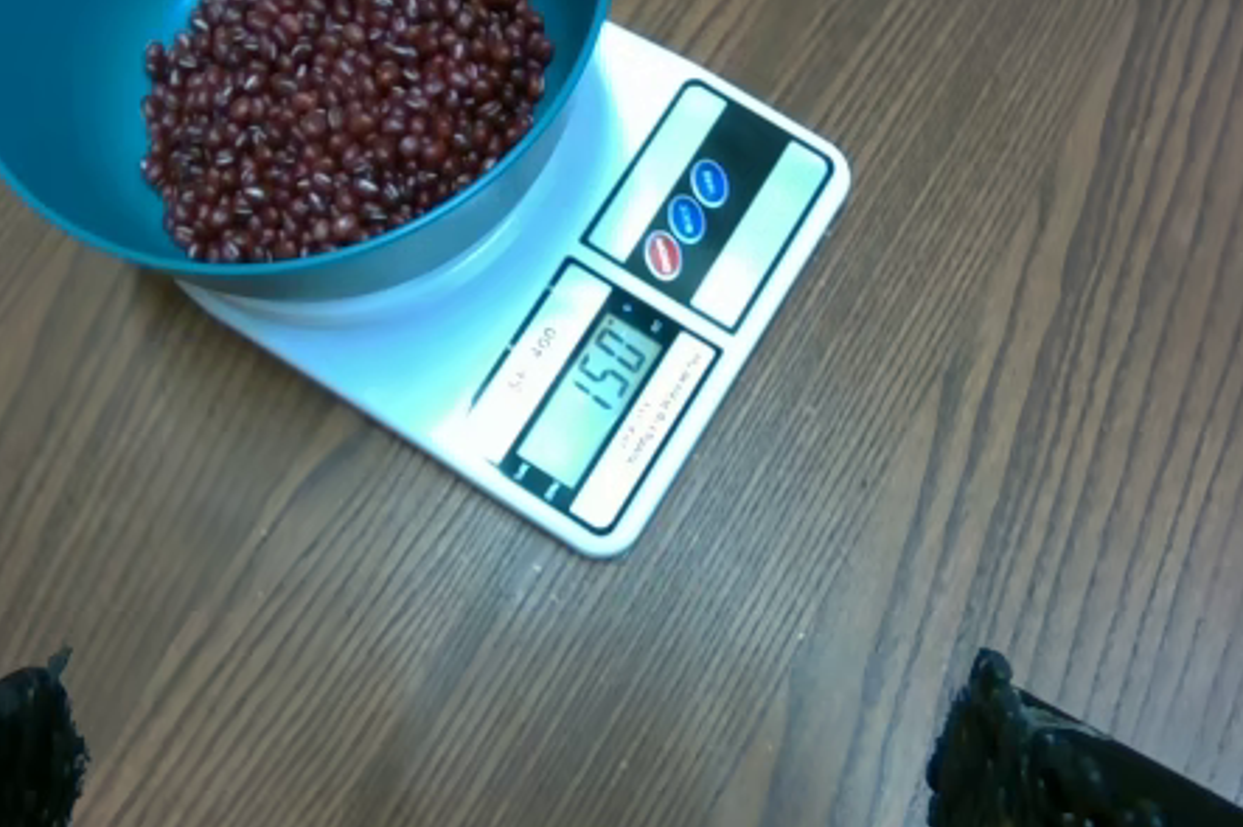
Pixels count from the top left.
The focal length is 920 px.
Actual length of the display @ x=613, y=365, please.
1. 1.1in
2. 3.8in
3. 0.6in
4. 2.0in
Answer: 4
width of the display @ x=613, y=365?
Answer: 0.8in.
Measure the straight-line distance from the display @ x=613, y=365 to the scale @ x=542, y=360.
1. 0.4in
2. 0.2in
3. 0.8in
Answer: 3
